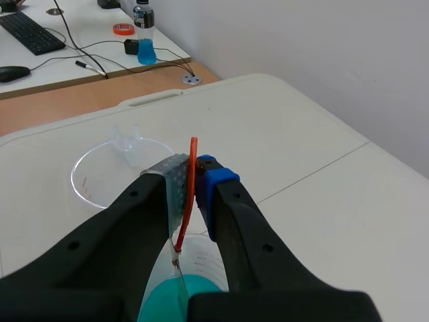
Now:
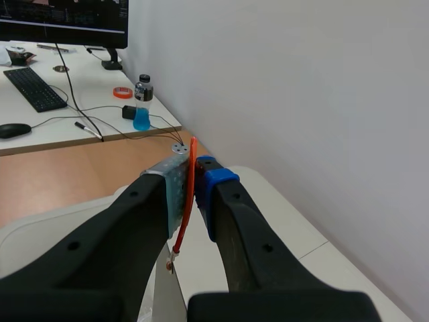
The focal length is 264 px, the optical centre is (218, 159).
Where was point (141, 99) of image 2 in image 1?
[142, 26]
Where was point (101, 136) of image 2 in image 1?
[105, 73]
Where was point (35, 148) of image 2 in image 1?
[37, 90]
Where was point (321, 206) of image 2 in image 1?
[356, 115]
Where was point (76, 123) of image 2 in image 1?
[76, 62]
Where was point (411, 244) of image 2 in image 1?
out of view
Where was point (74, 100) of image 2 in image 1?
[72, 41]
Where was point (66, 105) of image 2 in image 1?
[64, 46]
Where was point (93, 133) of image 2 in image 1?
[96, 70]
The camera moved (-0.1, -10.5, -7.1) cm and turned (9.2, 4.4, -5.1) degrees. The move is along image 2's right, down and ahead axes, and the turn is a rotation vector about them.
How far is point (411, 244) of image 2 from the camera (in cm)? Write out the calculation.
Match in image 1: out of view, so can't triangulate
Depth ≈ 54.1 cm
